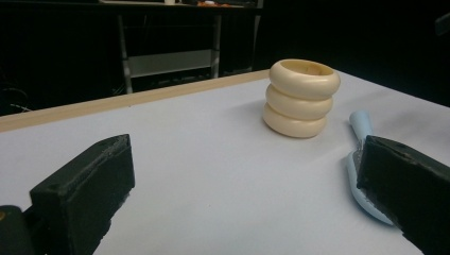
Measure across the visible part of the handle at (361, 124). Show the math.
Actual span ≈ 3.0 cm
Edge pixels: (354, 128), (370, 120)
Span in pixels = √((370 - 354)² + (128 - 120)²) = 18 px
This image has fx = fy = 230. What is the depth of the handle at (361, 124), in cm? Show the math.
Depth = focal length · actual span / span in pixels = 230 · 3.0 / 18 = 38.3 cm
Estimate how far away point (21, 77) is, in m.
1.233
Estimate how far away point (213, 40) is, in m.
1.854
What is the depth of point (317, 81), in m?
0.307
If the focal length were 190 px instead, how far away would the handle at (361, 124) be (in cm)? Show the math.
Depth = focal length · actual span / span in pixels = 190 · 3.0 / 18 = 31.7 cm
